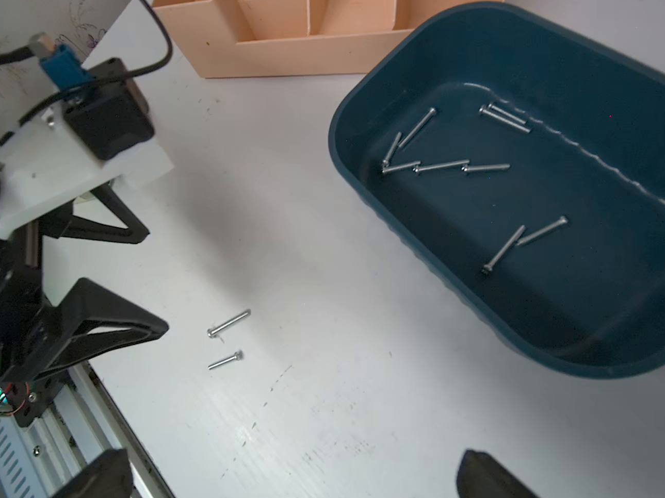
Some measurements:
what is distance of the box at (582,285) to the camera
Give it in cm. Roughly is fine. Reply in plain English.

24 centimeters or so.

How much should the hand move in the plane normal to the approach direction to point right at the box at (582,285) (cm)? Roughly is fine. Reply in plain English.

Move 20 centimeters right and 3 centimeters down.

